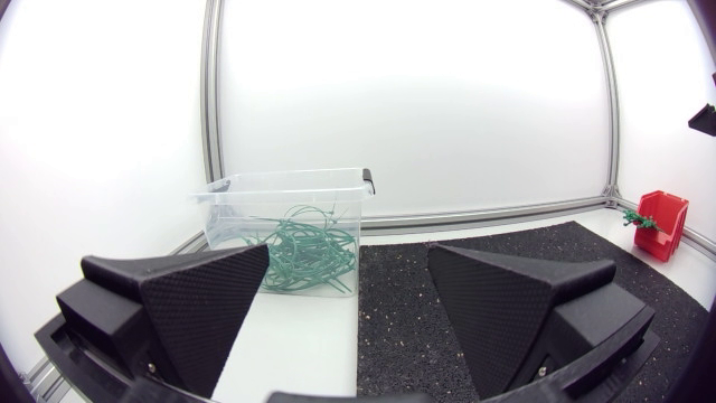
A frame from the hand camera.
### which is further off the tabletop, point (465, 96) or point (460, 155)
Point (465, 96) is higher.

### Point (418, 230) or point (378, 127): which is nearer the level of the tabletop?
It's point (418, 230).

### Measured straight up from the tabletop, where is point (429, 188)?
Its height is 9.5 cm.

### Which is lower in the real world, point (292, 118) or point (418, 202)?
Point (418, 202) is lower.

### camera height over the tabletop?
The camera is at 24.2 cm.

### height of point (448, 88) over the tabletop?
It's 35.0 cm up.

